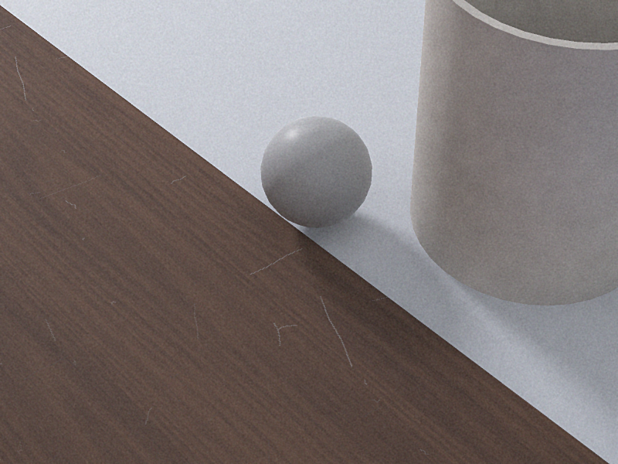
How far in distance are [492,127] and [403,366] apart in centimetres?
8.3

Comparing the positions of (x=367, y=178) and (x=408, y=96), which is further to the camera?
(x=408, y=96)

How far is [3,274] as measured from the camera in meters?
0.374

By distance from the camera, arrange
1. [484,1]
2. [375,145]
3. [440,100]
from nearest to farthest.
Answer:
[440,100]
[484,1]
[375,145]

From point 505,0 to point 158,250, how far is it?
0.151 metres

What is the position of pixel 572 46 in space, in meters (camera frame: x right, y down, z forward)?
(0.071, -0.050, 0.286)

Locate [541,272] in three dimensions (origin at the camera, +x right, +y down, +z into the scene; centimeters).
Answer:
(7.7, 1.3, 35.1)

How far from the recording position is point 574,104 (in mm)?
299

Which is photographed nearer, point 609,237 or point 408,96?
point 609,237

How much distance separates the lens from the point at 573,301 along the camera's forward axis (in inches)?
14.26

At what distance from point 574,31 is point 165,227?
0.164 meters

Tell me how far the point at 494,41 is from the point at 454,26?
0.016 m

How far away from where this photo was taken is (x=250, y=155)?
417 mm

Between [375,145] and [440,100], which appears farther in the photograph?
[375,145]

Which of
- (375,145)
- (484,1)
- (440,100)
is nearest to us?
(440,100)

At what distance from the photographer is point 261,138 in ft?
1.392

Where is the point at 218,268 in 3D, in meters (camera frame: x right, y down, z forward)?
(-0.032, 0.013, 0.374)

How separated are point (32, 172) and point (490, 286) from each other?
0.180 m

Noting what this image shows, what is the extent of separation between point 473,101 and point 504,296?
3.13 inches

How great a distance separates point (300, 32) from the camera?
1.551 ft

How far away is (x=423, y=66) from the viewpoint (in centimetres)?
33.9

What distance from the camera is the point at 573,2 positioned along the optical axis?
374mm

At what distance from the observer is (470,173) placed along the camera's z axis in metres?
0.334
